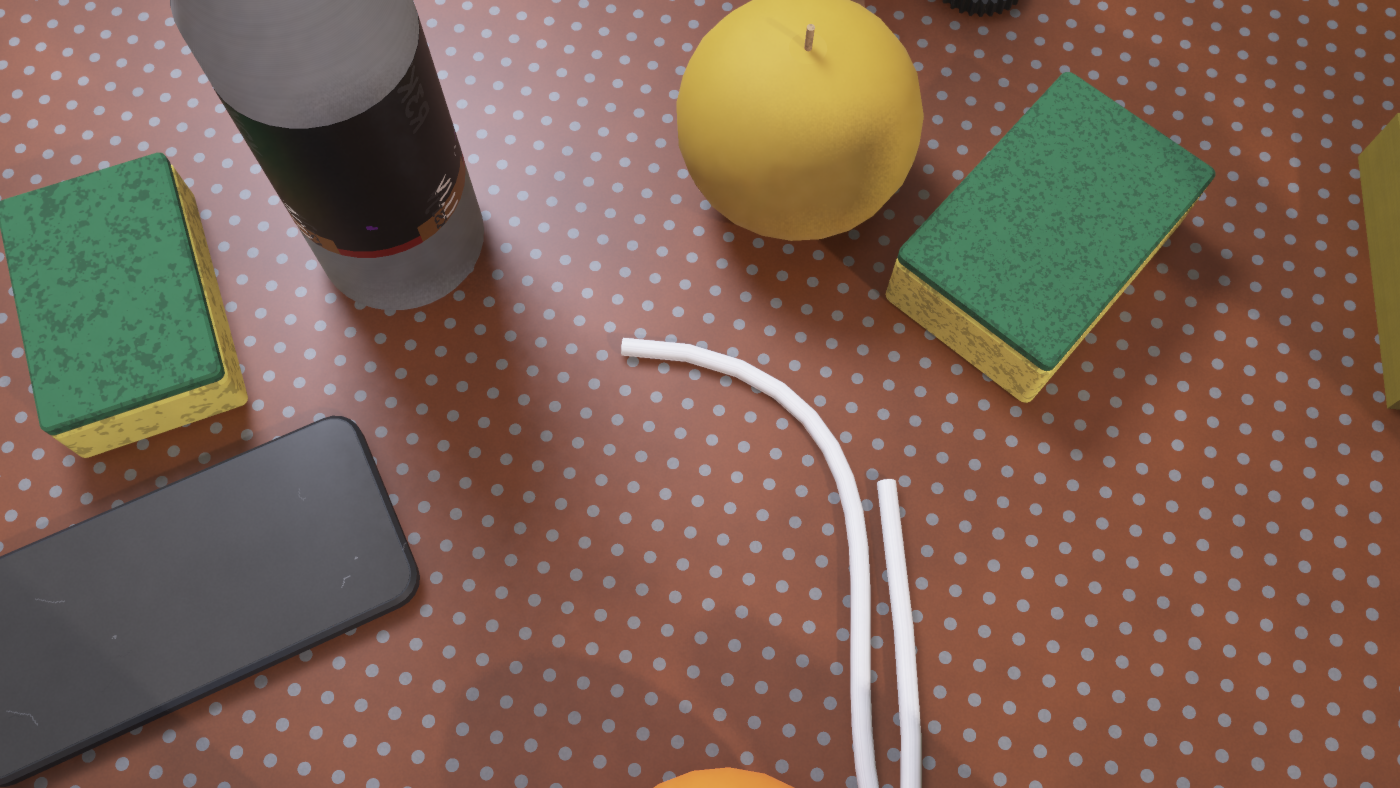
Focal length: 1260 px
camera distance: point <197, 149> less than point <794, 178>? no
camera distance: point <147, 270> less than point <1012, 70>? yes
From the sponge near <1046, 234>, how far is point <1146, 248>? Tell me briefly. Looks like 3.3 centimeters.
